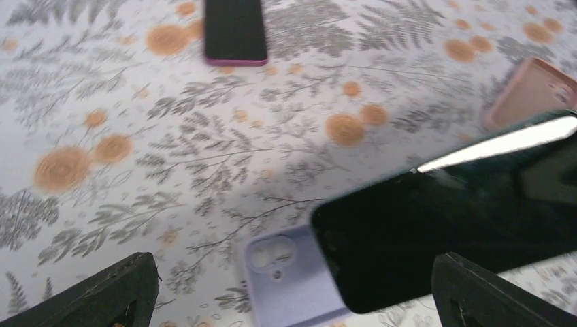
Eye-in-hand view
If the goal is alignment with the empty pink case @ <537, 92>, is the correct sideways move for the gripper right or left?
right
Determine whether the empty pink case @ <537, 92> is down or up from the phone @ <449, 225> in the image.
up
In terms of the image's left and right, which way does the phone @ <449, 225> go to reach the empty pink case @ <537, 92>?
right
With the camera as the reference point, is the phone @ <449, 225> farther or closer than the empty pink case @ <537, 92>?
closer
